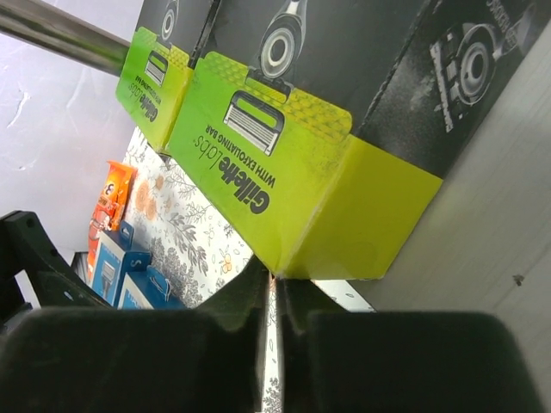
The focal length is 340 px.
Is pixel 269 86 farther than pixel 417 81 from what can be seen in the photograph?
Yes

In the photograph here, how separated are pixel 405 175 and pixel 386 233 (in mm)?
22

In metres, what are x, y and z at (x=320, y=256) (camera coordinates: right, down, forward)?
(0.013, 0.014, 0.099)

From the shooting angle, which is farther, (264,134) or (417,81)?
(264,134)

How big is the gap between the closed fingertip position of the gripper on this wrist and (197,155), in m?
0.053

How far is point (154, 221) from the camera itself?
437 millimetres

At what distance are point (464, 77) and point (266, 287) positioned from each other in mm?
79

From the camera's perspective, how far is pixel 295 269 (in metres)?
0.097

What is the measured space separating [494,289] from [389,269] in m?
0.034

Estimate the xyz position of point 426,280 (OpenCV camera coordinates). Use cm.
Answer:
(5.2, 2.5, 11.7)

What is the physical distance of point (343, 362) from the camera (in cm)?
3.1

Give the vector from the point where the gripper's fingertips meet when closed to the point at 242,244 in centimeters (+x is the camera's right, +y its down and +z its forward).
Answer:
(-2.8, 1.1, 14.9)

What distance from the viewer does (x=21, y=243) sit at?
0.283 meters

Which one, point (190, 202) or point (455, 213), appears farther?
point (190, 202)

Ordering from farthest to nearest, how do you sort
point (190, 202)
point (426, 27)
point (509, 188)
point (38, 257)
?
point (190, 202)
point (38, 257)
point (509, 188)
point (426, 27)

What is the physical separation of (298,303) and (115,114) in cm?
55.7

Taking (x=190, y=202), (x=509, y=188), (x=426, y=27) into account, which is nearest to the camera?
(x=426, y=27)

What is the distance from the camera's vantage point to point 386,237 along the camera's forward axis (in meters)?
0.111

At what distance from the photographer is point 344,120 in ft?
0.274

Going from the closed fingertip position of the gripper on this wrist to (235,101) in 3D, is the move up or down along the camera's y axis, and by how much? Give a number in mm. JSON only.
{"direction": "up", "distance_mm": 58}

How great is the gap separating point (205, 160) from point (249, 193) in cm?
3.4

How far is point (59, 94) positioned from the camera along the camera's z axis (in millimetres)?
485

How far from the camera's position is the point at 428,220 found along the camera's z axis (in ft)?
0.387

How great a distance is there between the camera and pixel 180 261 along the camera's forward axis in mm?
373

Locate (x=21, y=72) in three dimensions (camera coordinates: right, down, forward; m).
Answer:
(-0.342, -0.185, 0.449)

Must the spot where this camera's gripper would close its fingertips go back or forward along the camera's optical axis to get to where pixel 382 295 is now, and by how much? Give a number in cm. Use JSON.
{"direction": "back", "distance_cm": 2.1}

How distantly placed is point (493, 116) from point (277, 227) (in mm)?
77
